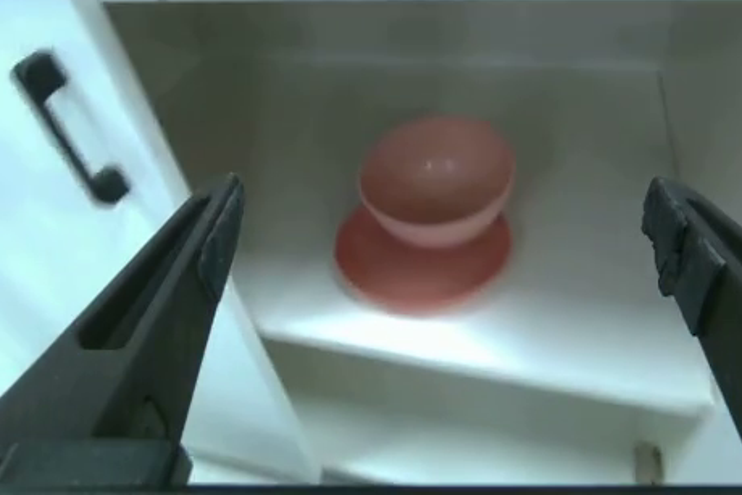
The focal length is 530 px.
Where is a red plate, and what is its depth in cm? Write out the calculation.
Location: (418, 279)
Opposite edges: (335, 257), (501, 266)
Size in the image = √((501 - 335)² + (266 - 257)²) = 166 px
Physical size ≈ 15.4 cm
Distance from the camera = focal length × physical size / size in the image = 530 × 15.4 / 166 = 49.2 cm
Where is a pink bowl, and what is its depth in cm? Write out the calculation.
Location: (436, 174)
Opposite edges: (387, 229), (489, 128)
Size in the image = √((489 - 387)² + (229 - 128)²) = 144 px
Physical size ≈ 14.0 cm
Distance from the camera = focal length × physical size / size in the image = 530 × 14.0 / 144 = 51.5 cm
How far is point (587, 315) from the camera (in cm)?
43.2
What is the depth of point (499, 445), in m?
0.634
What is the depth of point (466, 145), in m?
0.515
